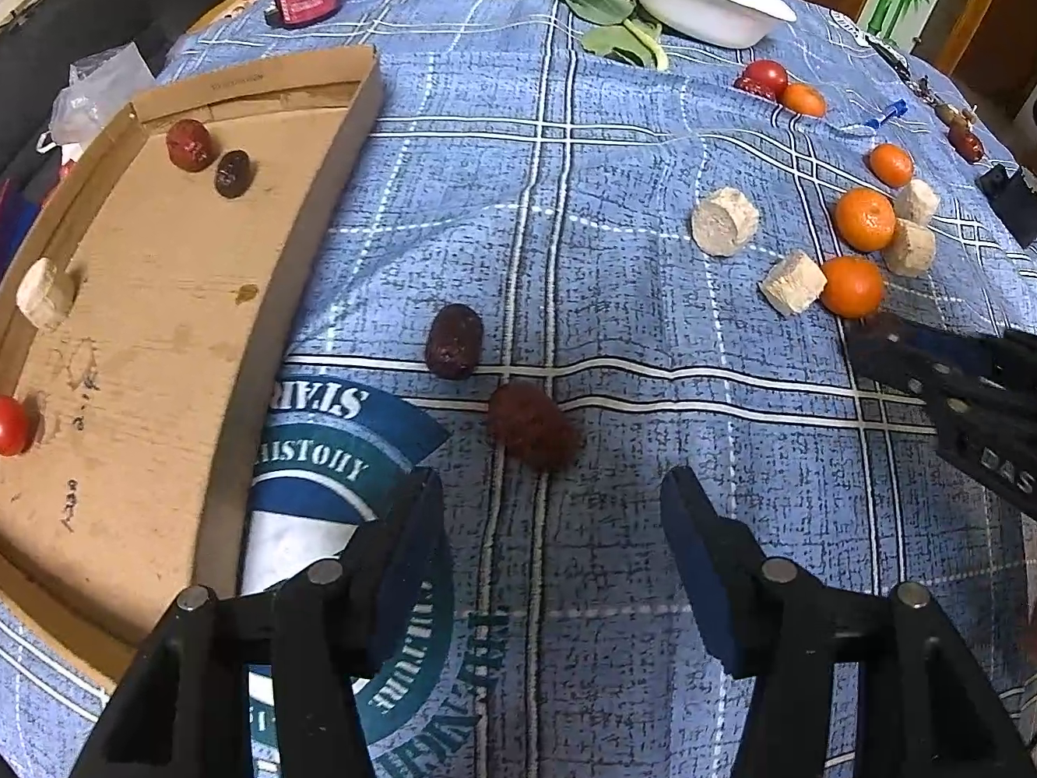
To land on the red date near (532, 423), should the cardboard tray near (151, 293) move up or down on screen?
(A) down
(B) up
A
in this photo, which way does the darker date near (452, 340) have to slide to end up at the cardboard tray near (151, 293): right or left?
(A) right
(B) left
B
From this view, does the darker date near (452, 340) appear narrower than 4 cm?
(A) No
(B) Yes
B
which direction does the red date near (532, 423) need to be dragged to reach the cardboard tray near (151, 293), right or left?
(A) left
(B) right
A
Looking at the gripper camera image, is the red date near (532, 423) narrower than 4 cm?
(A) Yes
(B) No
A
